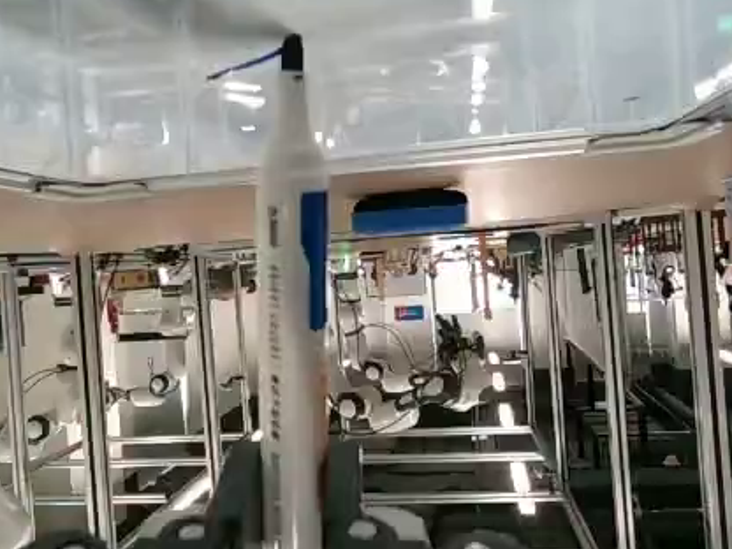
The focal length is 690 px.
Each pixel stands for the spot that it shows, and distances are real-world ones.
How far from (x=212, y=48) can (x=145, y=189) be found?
7.74 inches

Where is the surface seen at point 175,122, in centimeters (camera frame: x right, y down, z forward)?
(-5.9, -4.7, 20.8)

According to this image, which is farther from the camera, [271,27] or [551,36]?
[551,36]

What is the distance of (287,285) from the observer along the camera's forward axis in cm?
13.1

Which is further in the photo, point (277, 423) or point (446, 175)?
point (446, 175)

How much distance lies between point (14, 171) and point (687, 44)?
0.787 feet

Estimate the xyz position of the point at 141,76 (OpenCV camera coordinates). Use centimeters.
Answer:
(-5.3, -4.7, 15.7)

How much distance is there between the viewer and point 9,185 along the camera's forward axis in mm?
277

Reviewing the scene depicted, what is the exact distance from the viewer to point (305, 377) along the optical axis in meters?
0.134

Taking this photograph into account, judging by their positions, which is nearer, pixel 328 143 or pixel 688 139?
pixel 328 143

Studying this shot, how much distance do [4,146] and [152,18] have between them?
124 mm

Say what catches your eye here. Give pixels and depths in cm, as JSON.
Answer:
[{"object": "marker", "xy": [292, 351], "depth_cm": 13.3}]

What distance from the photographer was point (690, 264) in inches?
46.34

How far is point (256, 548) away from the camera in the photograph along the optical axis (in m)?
0.134

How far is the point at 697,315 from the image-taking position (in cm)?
117.8

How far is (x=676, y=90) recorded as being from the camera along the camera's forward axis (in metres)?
0.216

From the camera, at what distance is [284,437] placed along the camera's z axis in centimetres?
13.6

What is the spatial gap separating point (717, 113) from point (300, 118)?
188 millimetres
